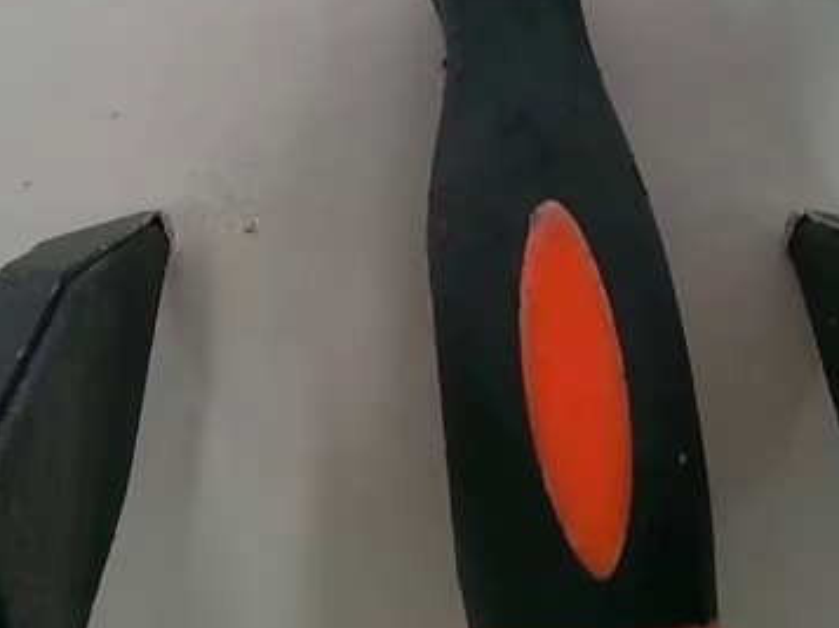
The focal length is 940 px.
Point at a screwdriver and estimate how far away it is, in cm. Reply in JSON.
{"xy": [560, 335], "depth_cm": 8.1}
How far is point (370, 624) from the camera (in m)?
0.095
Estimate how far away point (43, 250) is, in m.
0.087
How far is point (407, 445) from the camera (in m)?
0.100
